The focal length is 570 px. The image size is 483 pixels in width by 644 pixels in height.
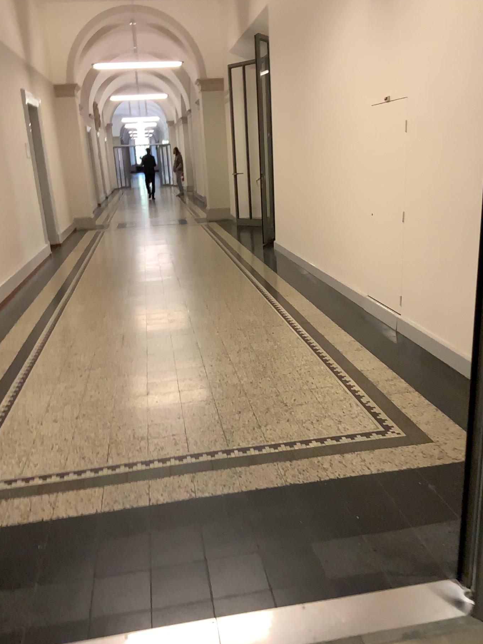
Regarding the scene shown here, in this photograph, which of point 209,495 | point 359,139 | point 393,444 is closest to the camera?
point 209,495

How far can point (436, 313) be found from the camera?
3.94 meters

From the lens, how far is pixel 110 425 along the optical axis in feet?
10.5

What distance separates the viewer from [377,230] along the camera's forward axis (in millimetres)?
4751

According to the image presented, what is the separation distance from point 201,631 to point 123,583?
0.37m

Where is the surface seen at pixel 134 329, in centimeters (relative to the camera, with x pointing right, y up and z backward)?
(-93, -7, -497)

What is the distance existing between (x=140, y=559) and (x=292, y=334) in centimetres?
272

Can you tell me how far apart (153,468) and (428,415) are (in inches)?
59.2

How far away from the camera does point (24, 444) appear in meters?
3.05

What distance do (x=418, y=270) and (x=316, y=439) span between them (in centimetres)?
184

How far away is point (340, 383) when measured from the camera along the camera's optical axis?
143 inches

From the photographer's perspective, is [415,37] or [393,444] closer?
[393,444]

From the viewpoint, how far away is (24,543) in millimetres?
2245

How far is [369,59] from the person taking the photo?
180 inches

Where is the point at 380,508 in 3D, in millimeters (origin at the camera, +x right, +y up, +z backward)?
(567, -762, -2327)

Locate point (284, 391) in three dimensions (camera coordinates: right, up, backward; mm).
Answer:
(266, -429, -3555)

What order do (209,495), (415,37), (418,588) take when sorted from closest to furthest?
(418,588)
(209,495)
(415,37)

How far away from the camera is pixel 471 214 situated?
3500 millimetres

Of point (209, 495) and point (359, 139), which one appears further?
point (359, 139)

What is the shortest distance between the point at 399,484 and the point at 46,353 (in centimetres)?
302

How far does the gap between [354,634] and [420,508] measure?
2.35ft

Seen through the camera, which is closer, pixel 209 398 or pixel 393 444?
pixel 393 444

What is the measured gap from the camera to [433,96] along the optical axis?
12.0 feet
